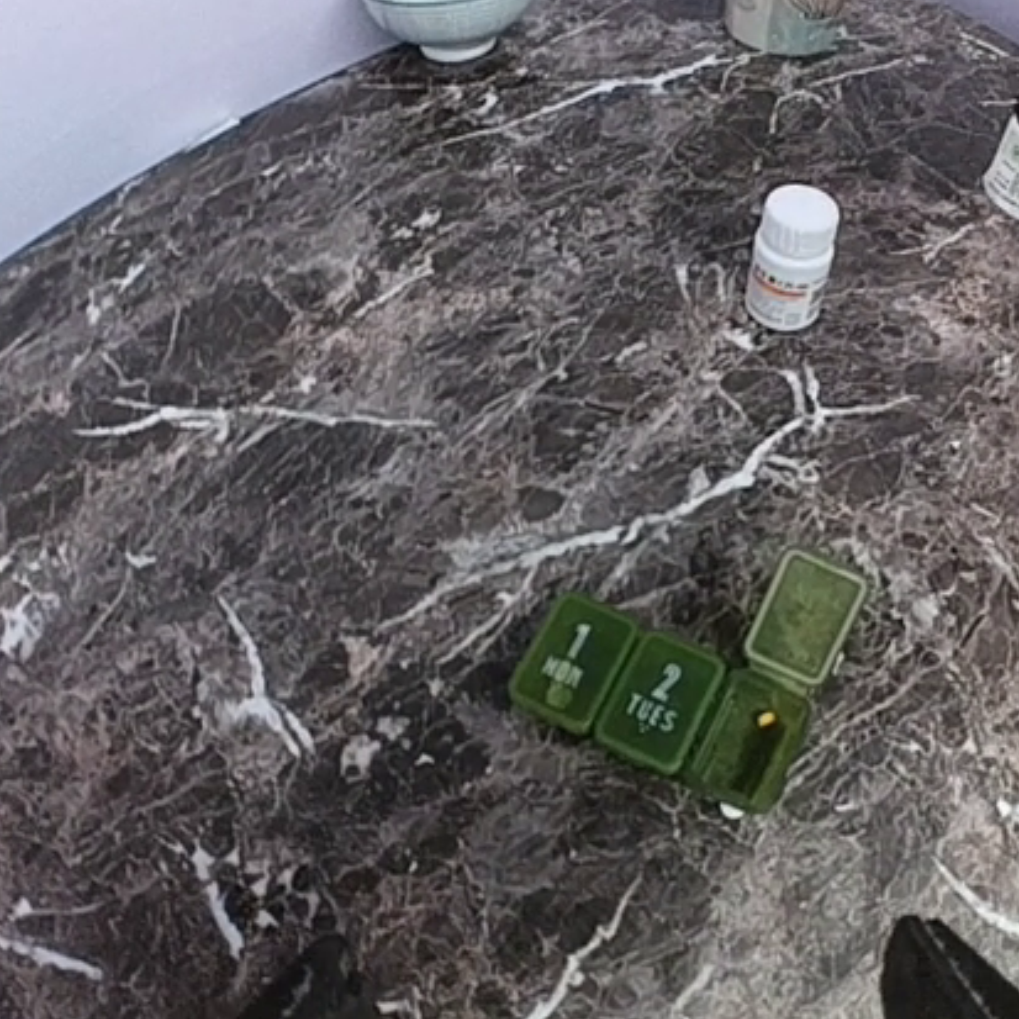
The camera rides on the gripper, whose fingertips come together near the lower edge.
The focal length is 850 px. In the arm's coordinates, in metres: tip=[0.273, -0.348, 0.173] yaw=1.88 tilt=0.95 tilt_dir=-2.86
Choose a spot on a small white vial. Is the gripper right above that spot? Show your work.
Small white vial: at (795, 240)
Spot straight below the gripper: (611, 979)
Gap right in the picture: about 0.071 m
Gap up in the picture: about 0.250 m
Picture right, in the arm's axes = (cos(yaw), sin(yaw)) = (cos(1.88), sin(1.88)) = (-0.304, 0.953)
Picture up, in the arm's axes = (-sin(yaw), cos(yaw)) = (-0.953, -0.304)
Move = gap right * picture right + gap up * picture up = 0.071 * (-0.304, 0.953) + 0.250 * (-0.953, -0.304) = (-0.260, -0.008) m
Goal = tip + move = (0.273, -0.348) + (-0.260, -0.008) = (0.013, -0.356) m
Distance to move = sqrt((-0.260)^2 + (-0.008)^2) = 0.260 m
Lined up (within 0.02 m)? 0.260 >= 0.02, so no
